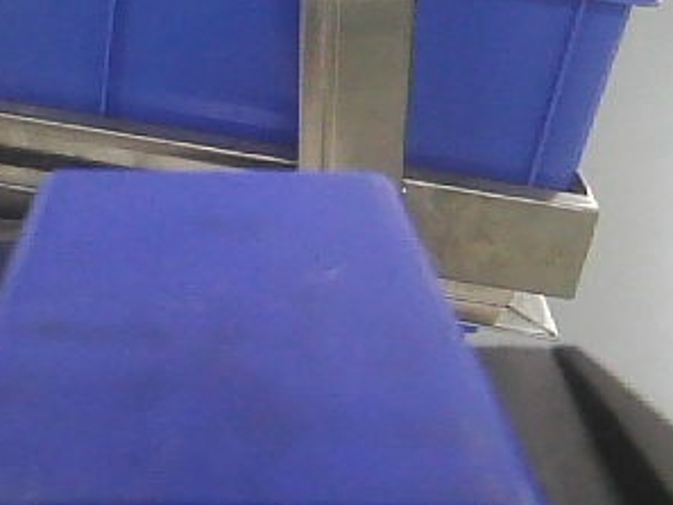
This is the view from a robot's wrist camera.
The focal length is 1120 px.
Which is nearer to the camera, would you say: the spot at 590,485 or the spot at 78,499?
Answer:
the spot at 78,499
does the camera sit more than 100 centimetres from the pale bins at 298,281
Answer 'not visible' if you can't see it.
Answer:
not visible
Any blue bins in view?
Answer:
yes
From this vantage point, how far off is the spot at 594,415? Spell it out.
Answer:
ten centimetres
